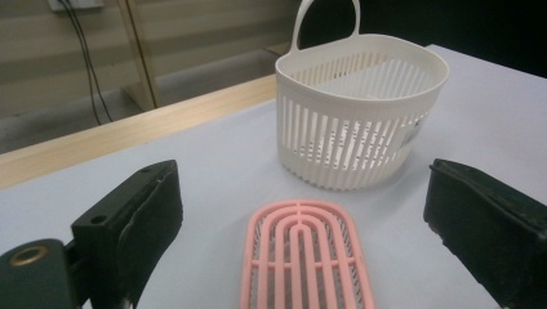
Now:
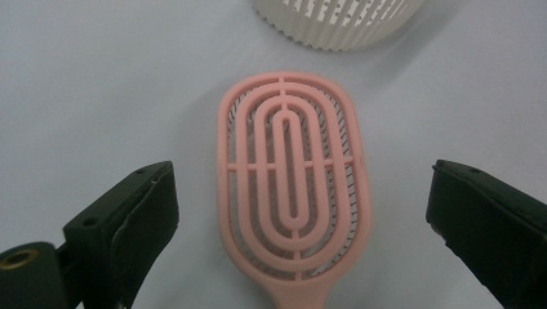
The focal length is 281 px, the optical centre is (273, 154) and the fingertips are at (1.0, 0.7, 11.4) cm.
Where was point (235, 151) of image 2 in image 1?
[259, 252]
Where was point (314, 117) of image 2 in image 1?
[322, 230]
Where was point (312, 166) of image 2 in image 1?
[321, 266]
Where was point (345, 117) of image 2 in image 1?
[347, 228]
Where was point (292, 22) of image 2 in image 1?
[307, 169]
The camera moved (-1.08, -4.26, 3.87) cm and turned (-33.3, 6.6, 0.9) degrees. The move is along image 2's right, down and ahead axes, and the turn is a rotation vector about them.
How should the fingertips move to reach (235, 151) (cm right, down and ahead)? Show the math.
In image 1: (259, 252)
Lens distortion: small
Without the rotation = (259, 252) rotated by (33.3, -6.6, -0.9) degrees = (226, 84)
Parallax in y = 84 - 151 = -67 px
Pixels from centre = 84 - 154 = -70 px
Depth = (focal length * move down - pixels from centre * move ahead) / parallax = (281 * (-4.26) - (-70) * 3.87) / (-67) = (-1197.06 - (-270.9)) / (-67) = -926.16 / (-67) = 13.8 cm
Right of the camera = (x - centre x) * depth / focal length = (235 - 273) * 13.8 / 281 = -1.9 cm
Down from the camera = (y - centre y) * depth / focal length = (151 - 154) * 13.8 / 281 = -0.1 cm
From the fingertips = (right, down, depth) - fingertips = (-1.9, -0.1, 13.8) - (1.0, 0.7, 11.4) = (-2.9, -0.8, 2.4) cm
Between the fingers? no
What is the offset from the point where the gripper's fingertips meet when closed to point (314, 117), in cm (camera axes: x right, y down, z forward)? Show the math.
In image 1: (322, 230)
Lens distortion: small
Without the rotation = (322, 230) rotated by (33.3, -6.6, -0.9) degrees = (289, 61)
Parallax in y = 61 - 117 = -56 px
Pixels from centre = 61 - 154 = -93 px
Depth = (focal length * move down - pixels from centre * move ahead) / parallax = (281 * (-4.26) - (-93) * 3.87) / (-56) = (-1197.06 - (-359.91)) / (-56) = -837.15 / (-56) = 14.9 cm
Right of the camera = (x - centre x) * depth / focal length = (314 - 273) * 14.9 / 281 = 2.2 cm
Down from the camera = (y - centre y) * depth / focal length = (117 - 154) * 14.9 / 281 = -2.0 cm
From the fingertips = (right, down, depth) - fingertips = (2.2, -2.0, 14.9) - (1.0, 0.7, 11.4) = (1.2, -2.7, 3.5) cm
Between the fingers? no
